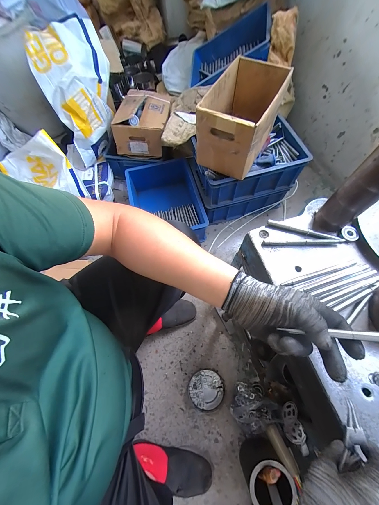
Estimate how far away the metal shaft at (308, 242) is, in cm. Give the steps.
Endpoints: (262, 243), (345, 242)
Actual span ≈ 18.0 cm
Apparent span = √((345 - 262)² + (243 - 242)²) = 83 px
Focal length ≈ 200 px
Distance = focal length · actual span / apparent span = 200 · 18.0 / 83 = 43.4 cm
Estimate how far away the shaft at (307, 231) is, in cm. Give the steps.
Endpoints: (266, 222), (338, 239)
Actual span ≈ 16.3 cm
Apparent span = √((338 - 266)² + (239 - 222)²) = 74 px
Distance = focal length · actual span / apparent span = 200 · 16.3 / 74 = 44.1 cm
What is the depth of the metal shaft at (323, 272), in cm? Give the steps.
Endpoints: (282, 285), (355, 262)
Actual span ≈ 15.6 cm
Apparent span = √((355 - 282)² + (285 - 262)²) = 77 px
Distance = focal length · actual span / apparent span = 200 · 15.6 / 77 = 40.5 cm
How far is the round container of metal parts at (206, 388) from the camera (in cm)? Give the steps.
Endpoints: (206, 369), (206, 411)
Actual span ≈ 14.9 cm
Apparent span = 411 - 369 = 42 px
Distance = focal length · actual span / apparent span = 200 · 14.9 / 42 = 71.0 cm
